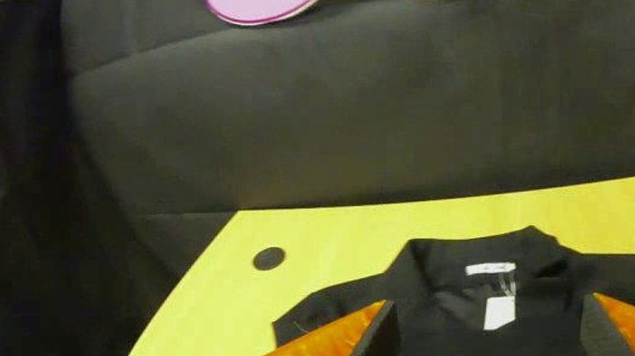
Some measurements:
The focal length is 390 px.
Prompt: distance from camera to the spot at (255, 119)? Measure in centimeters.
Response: Roughly 59 centimeters from the viewpoint.

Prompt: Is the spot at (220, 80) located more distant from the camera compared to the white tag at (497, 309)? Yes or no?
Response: yes

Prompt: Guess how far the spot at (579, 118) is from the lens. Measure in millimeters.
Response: Around 416 millimeters.

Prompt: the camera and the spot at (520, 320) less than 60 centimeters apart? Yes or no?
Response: yes

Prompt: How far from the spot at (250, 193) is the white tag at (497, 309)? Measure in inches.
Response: Straight line: 19 inches.

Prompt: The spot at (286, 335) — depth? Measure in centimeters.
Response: Estimated at 37 centimeters.

